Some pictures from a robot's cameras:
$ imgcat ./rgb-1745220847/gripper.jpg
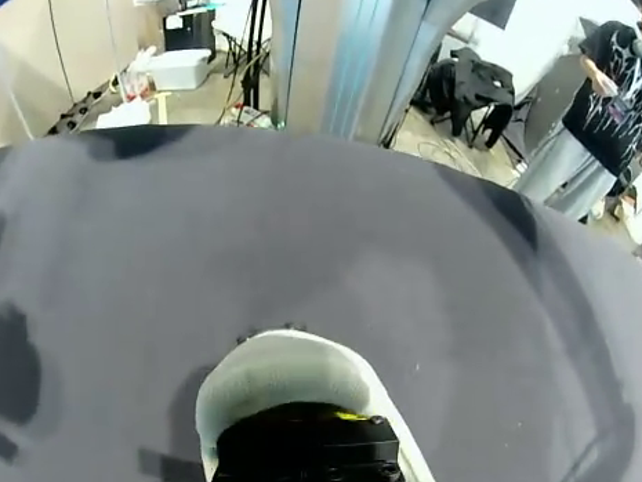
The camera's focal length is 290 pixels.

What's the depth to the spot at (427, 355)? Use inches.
Around 7.3 inches.
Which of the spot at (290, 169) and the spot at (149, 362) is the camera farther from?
My answer is the spot at (290, 169).
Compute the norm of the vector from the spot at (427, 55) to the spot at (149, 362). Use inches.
Somewhere around 27.3 inches.
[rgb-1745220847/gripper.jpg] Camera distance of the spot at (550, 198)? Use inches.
Its depth is about 43.2 inches.
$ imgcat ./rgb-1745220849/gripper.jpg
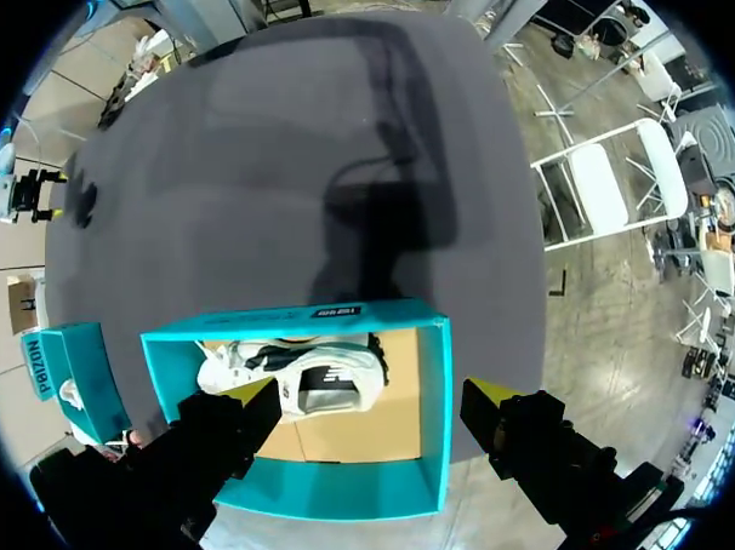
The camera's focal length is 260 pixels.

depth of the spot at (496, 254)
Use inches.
Around 14.3 inches.
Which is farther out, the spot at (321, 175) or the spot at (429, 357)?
The spot at (321, 175) is deeper.
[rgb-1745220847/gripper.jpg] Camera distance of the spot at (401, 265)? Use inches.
8.8 inches from the camera.
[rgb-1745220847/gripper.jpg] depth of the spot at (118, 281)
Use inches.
6.9 inches or so.
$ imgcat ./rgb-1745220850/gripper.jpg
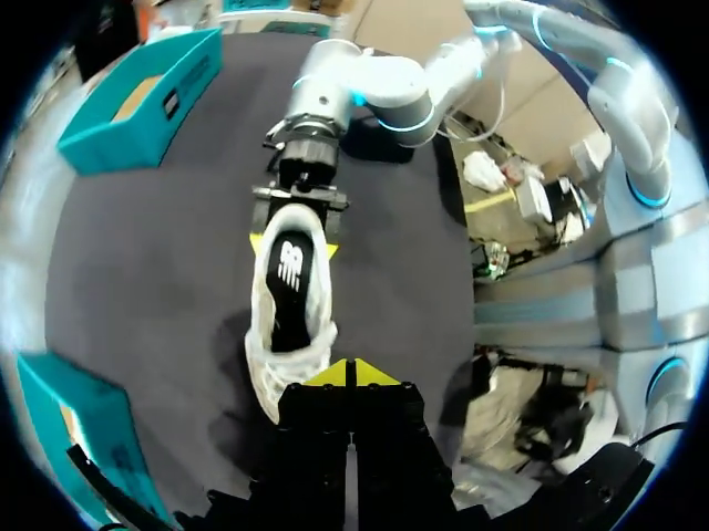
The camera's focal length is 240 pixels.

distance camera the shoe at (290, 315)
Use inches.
It's about 11.8 inches away.
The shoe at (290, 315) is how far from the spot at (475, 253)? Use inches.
~42.0 inches
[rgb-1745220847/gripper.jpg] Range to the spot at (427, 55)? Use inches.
It's 20.2 inches away.
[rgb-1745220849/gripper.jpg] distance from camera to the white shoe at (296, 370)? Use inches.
Approximately 10.6 inches.
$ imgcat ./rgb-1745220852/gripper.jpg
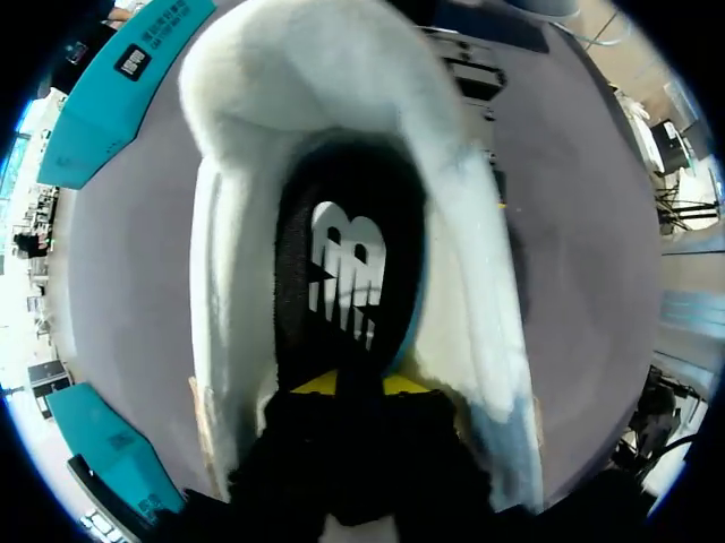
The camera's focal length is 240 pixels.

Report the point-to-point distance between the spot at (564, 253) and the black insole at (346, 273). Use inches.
Just about 5.8 inches.
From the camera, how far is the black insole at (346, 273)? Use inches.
Somewhere near 3.7 inches.
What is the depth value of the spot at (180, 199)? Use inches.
It's about 5.8 inches away.
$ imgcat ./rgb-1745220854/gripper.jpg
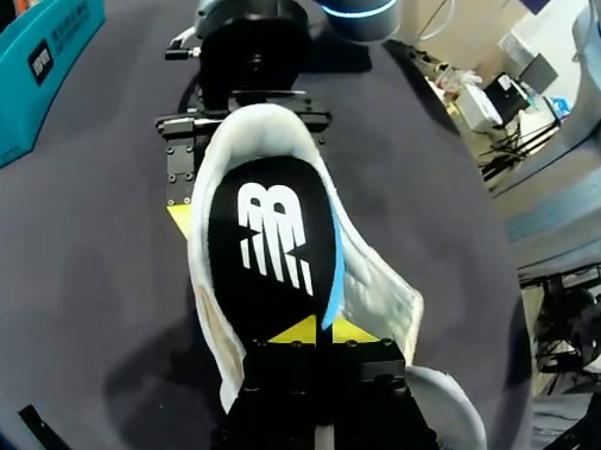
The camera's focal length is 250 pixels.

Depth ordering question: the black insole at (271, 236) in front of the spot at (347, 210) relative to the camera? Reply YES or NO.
YES
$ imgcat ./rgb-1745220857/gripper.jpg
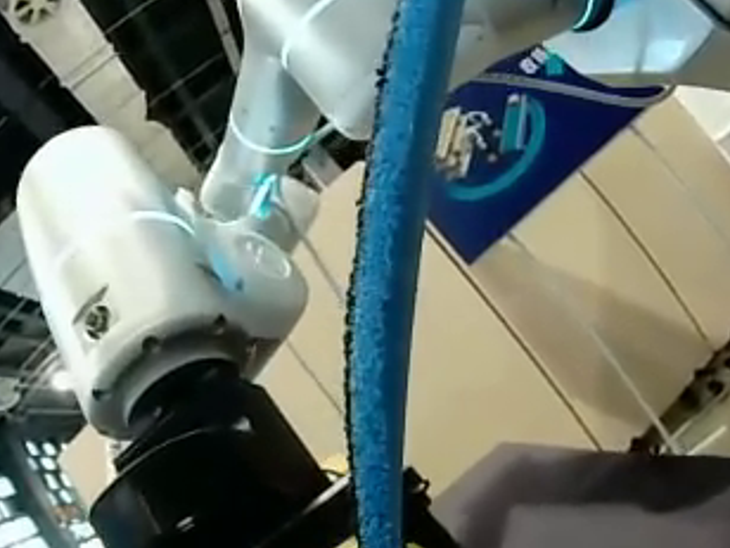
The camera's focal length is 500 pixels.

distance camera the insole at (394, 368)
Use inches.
2.7 inches or so.
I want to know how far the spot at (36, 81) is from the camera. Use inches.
Somewhere near 162.4 inches.
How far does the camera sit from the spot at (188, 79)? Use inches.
Somewhere near 212.5 inches.
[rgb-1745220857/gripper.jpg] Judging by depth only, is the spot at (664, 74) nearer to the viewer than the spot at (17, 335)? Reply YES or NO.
YES
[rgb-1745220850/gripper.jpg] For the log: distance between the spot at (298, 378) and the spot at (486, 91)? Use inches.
About 97.0 inches.
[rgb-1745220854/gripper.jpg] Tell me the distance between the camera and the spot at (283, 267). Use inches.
I'd say 4.2 inches.
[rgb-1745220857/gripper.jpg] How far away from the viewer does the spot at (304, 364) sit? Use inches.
Somewhere near 88.3 inches.
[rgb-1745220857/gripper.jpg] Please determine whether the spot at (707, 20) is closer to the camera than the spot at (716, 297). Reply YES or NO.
YES
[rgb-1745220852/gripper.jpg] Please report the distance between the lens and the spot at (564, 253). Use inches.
Its depth is about 4.6 inches.
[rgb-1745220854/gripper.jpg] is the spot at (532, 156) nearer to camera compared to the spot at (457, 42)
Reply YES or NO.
YES
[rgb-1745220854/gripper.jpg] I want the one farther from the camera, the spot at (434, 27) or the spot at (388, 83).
I think the spot at (434, 27).
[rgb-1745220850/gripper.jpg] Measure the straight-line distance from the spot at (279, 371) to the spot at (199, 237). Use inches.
~9.4 inches
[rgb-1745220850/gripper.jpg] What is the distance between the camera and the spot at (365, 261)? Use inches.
14.8 inches, roughly.
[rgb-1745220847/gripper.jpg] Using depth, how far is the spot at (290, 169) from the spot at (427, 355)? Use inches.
~7.8 inches
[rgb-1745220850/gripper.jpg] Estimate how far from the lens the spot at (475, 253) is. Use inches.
Looks like 42.6 inches.
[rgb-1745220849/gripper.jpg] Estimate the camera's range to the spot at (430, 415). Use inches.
Maybe 11.6 inches.
